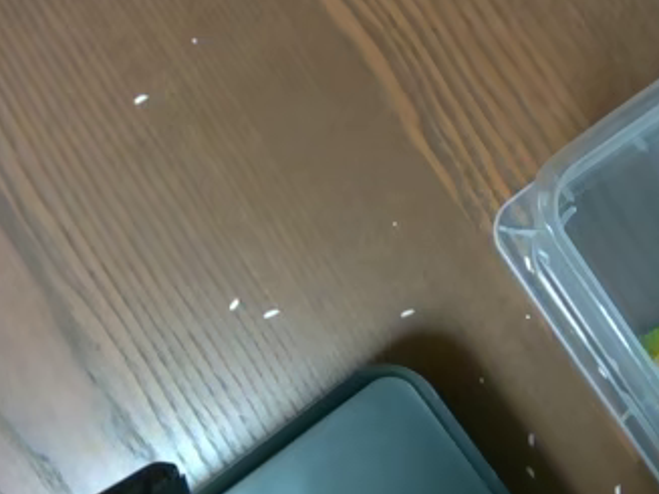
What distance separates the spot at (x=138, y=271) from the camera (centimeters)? 34.4cm.
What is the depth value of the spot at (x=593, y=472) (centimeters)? About 30.2cm.
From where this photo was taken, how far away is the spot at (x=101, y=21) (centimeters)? About 36.0cm from the camera.
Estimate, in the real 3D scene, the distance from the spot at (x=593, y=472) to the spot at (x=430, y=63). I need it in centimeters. 22.3cm
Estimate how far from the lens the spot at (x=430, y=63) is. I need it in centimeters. Maybe 33.5cm.
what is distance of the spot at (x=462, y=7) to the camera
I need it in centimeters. The depth is 33.6cm.
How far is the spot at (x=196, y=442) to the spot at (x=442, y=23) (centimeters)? It comes to 24.3cm.
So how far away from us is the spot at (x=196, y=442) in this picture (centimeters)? I'd estimate 33.1cm.
